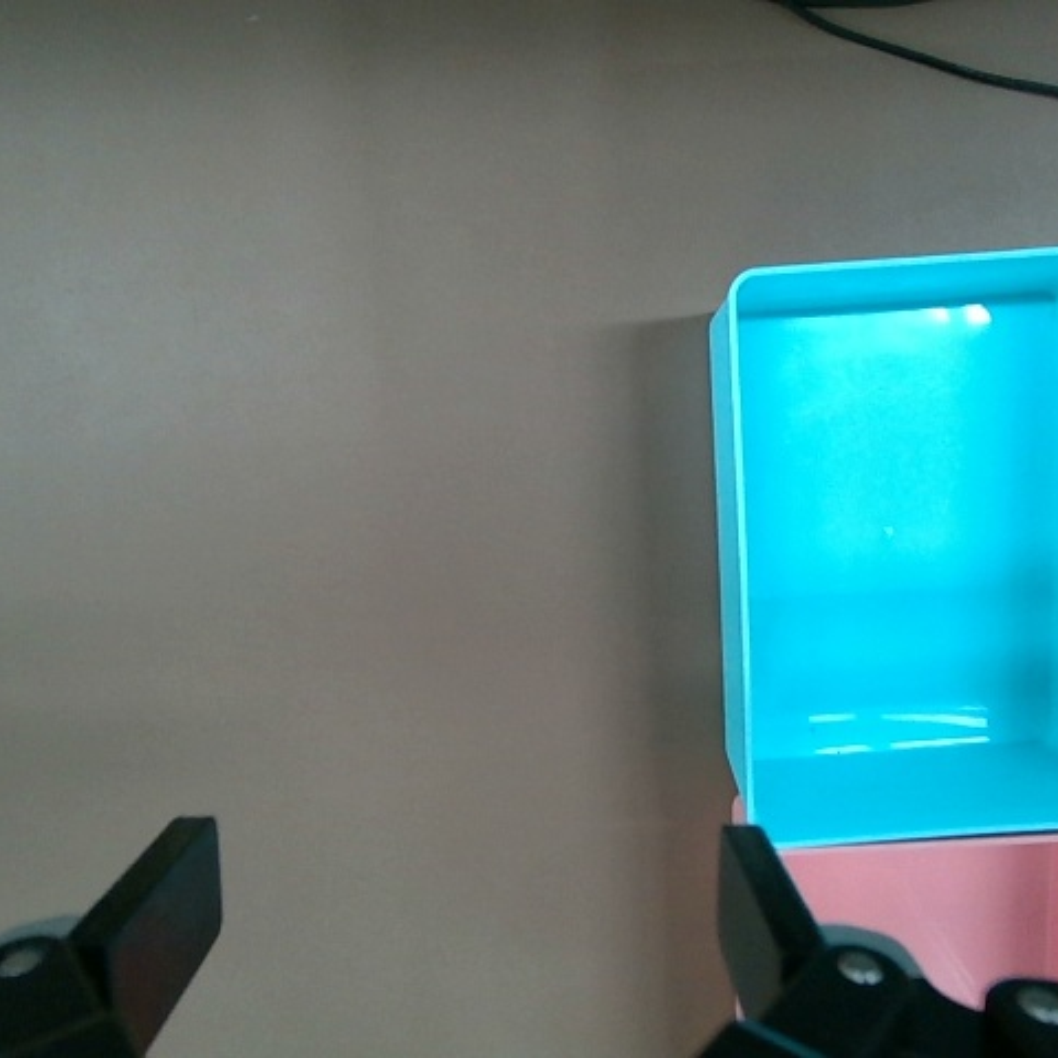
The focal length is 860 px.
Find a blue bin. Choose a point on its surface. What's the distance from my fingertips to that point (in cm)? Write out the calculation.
Where the fingertips would meet: pixel (476, 843), depth ≈ 16.4 cm
Blue bin: pixel (951, 435), depth ≈ 55.3 cm
Forward = object depth − fingertip depth = 55.3 − 16.4 = 38.9 cm
Right of the fingertips ≈ 28.4 cm
Down from the fingertips ≈ -12.3 cm
Straight-line distance = √(forward² + right² + down²) = √(38.9² + 28.4² + (-12.3)²) = 49.7 cm
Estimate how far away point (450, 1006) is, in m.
0.60
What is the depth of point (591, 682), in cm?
57.4
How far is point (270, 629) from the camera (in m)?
0.57
